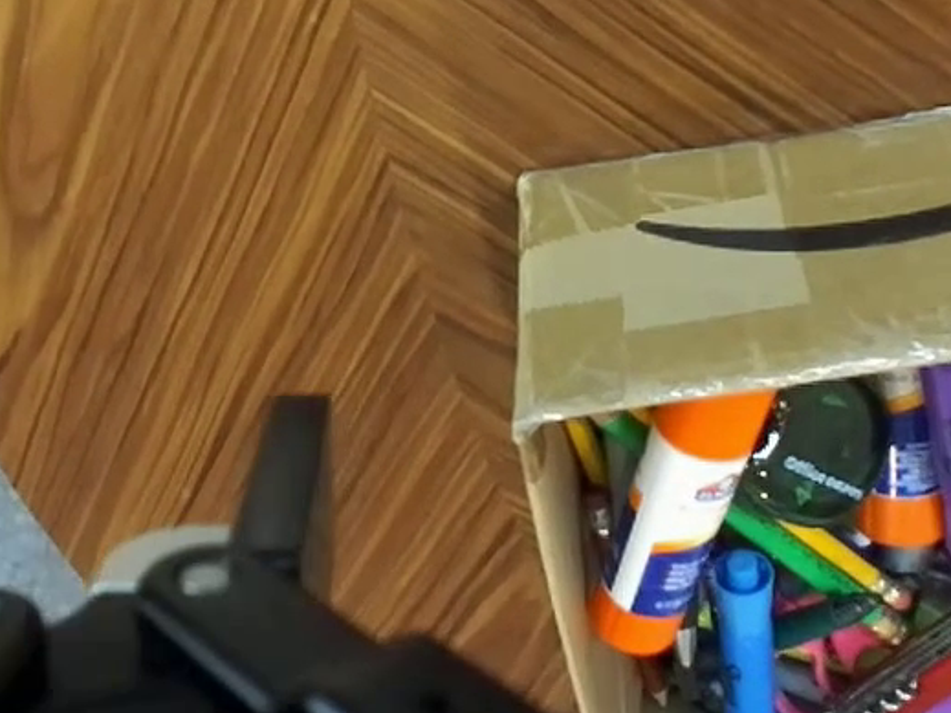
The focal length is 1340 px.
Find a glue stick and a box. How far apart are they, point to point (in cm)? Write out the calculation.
Glue stick: pixel (682, 521), depth ≈ 35.7 cm
Box: pixel (874, 264), depth ≈ 33.2 cm
Difference across the image ≈ 8.0 cm
Depth difference = 35.7 - 33.2 = 2.5 cm
Straight-line distance = √(difference across the image² + depth difference²) = √(8.0² + 2.5²) = 8.4 cm
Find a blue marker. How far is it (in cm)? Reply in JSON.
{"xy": [744, 644], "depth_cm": 42.3}
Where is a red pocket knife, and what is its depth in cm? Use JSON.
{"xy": [948, 668], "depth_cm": 42.3}
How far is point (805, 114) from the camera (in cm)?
38.6
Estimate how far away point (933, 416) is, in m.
0.370
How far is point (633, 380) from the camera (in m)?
0.321
